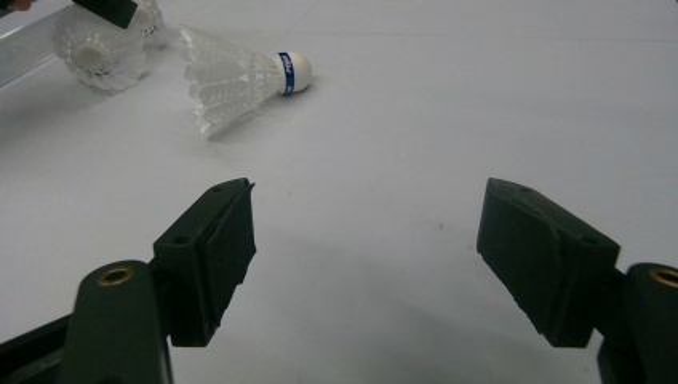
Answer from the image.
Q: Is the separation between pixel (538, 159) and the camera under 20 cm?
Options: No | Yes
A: Yes
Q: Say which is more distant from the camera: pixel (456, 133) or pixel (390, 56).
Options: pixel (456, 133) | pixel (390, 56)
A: pixel (390, 56)
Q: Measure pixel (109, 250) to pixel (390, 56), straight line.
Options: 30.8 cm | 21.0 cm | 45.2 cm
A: 21.0 cm
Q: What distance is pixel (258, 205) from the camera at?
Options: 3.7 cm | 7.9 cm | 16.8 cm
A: 16.8 cm
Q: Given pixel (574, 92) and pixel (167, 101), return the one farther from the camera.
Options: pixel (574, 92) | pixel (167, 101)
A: pixel (167, 101)
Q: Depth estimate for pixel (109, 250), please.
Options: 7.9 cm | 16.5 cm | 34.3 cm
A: 16.5 cm
